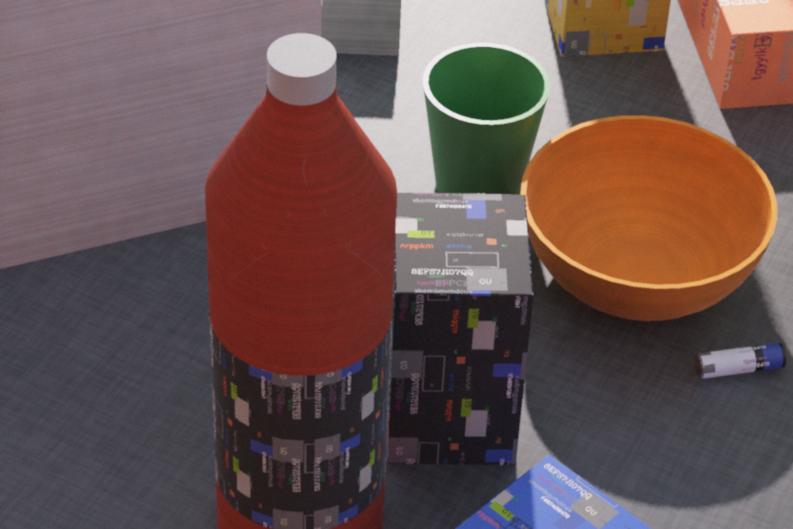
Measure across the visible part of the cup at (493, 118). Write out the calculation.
Real size ~ 6.7 cm
Edges: (427, 118), (541, 118)
Size in pixels = 541 - 427 = 114 px
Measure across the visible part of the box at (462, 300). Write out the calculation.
Real size ~ 15.0 cm
Edges: (456, 464), (467, 193)
Size in pixels = sqrt((467 - 456)**2 + (464 - 193)**2) = 271 px
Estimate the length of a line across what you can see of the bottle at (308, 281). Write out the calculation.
Real size ~ 8.6 cm
Edges: (208, 281), (392, 281)
Size in pixels = 392 - 208 = 184 px
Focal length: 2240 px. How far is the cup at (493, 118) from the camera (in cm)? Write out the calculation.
Depth = focal length * real size / size in pixels = 2240 * 6.7 / 114 = 131.6 cm
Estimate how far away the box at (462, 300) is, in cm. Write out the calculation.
Depth = focal length * real size / size in pixels = 2240 * 15.0 / 271 = 124.0 cm
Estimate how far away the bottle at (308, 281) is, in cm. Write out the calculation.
Depth = focal length * real size / size in pixels = 2240 * 8.6 / 184 = 104.7 cm
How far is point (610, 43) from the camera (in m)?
1.469
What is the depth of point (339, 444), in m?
1.089
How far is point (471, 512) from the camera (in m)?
1.192
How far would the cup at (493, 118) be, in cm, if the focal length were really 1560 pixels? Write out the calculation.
Depth = focal length * real size / size in pixels = 1560 * 6.7 / 114 = 91.7 cm
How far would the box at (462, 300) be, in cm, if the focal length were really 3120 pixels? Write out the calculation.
Depth = focal length * real size / size in pixels = 3120 * 15.0 / 271 = 172.7 cm
